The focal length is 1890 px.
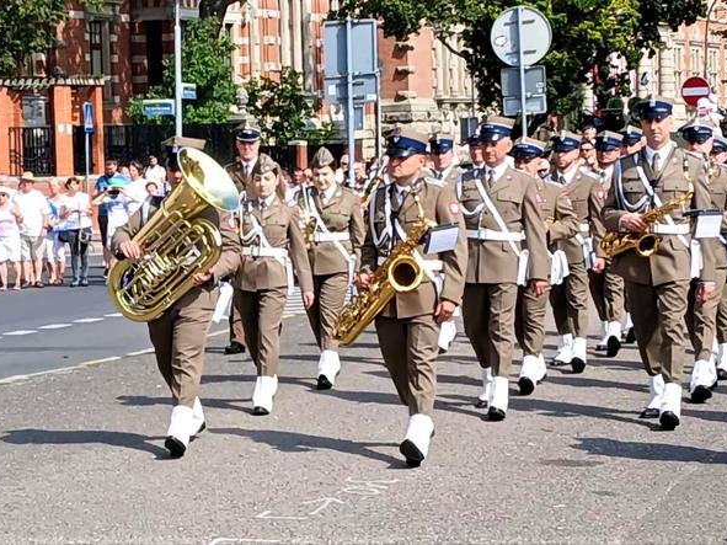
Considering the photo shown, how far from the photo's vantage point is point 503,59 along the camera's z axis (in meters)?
23.2

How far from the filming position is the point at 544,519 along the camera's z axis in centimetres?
937

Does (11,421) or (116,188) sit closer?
(11,421)

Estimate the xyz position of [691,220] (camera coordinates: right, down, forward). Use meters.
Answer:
(2.19, -0.34, 12.57)

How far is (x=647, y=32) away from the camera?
58.9m

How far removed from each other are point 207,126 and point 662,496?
112ft

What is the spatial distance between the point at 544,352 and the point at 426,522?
8059 mm

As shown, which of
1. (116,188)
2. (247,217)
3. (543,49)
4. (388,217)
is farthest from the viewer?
(116,188)

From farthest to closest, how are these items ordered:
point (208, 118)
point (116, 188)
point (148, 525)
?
point (208, 118), point (116, 188), point (148, 525)

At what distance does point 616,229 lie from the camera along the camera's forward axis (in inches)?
501

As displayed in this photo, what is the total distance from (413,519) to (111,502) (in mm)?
1652

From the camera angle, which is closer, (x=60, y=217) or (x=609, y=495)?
(x=609, y=495)

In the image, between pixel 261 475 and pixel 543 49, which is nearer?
pixel 261 475

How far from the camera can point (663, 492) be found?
10069mm

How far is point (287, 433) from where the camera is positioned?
12.3 meters

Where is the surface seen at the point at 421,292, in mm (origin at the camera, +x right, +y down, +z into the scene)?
(342, 116, 11162)

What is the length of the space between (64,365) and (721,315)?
5.92m

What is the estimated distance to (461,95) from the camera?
6798 centimetres

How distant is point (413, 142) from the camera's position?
11209 millimetres

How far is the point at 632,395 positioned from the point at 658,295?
1.72 meters

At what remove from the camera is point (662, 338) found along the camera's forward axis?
12.5m

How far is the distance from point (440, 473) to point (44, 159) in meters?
31.3

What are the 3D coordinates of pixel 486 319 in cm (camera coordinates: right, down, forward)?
(86, 33, 1324)
